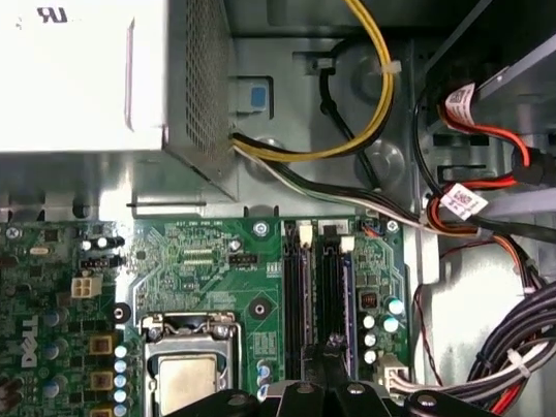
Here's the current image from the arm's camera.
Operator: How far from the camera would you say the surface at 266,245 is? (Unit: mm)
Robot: 227
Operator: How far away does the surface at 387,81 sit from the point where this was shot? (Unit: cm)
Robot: 16.7
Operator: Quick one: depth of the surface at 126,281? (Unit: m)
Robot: 0.225
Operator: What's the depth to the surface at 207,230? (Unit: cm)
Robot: 22.7
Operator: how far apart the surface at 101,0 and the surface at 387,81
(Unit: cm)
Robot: 11.6
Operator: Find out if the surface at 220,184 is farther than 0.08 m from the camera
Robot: yes
